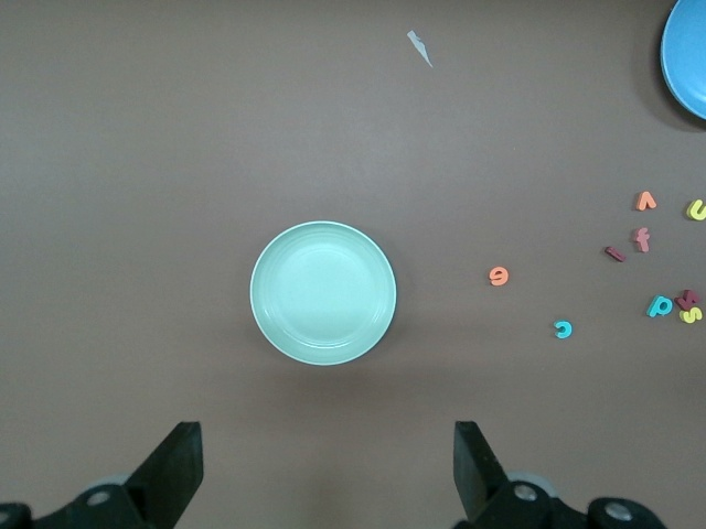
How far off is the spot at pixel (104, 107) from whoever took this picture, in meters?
0.579
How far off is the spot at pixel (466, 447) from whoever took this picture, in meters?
0.132
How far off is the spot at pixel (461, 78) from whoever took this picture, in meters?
0.564
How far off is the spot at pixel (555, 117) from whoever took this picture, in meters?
0.566
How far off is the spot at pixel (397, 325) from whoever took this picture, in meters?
0.602
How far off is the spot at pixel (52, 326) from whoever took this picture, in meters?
0.615
